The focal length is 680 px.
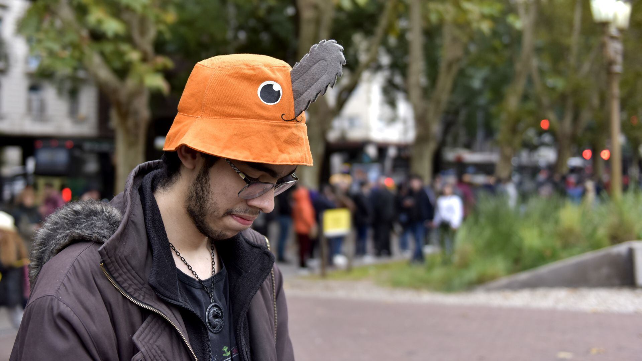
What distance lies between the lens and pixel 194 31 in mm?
21219

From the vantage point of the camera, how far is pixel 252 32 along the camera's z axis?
903 inches

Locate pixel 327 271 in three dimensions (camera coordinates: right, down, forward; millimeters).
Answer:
(136, 1807, 13477)

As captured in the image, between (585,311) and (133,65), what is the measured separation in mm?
7511

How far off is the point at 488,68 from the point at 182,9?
605 inches

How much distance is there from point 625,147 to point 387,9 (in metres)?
31.6

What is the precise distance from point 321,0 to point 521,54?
1298 cm

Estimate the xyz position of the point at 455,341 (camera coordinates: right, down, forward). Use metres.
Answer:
(1.42, 1.69, 7.13)

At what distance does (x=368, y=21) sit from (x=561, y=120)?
19663mm

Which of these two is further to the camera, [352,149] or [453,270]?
[352,149]

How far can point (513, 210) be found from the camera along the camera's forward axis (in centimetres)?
1181

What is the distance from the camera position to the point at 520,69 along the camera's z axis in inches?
989

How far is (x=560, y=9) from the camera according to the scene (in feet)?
87.1

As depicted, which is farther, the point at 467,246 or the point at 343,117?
the point at 343,117

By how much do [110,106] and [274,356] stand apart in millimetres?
39966

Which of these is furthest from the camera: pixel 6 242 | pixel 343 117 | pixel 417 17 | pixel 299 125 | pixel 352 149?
pixel 343 117

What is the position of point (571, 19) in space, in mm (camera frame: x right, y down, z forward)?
(9926, -6381, 26875)

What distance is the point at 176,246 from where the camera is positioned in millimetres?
1944

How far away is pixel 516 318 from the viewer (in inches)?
323

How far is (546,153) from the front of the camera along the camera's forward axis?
69250 millimetres

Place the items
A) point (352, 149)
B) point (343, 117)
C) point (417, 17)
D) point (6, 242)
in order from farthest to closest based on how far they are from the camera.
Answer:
point (343, 117), point (352, 149), point (417, 17), point (6, 242)

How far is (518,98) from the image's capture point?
25.3 metres

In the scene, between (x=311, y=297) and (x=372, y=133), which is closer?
(x=311, y=297)
